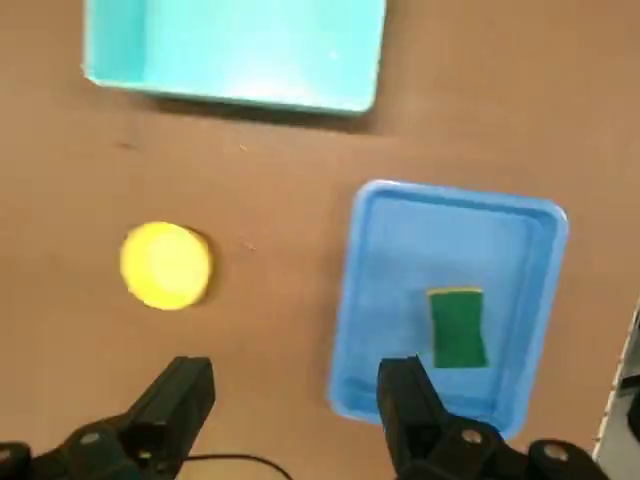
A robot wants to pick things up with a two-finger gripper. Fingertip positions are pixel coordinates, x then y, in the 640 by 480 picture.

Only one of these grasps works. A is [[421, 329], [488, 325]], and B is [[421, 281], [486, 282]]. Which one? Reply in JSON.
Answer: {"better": "A", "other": "slips"}

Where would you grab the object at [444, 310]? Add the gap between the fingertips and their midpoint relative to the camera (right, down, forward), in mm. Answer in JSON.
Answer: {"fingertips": [[423, 326], [485, 323]], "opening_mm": 83, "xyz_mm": [178, 110, 523]}

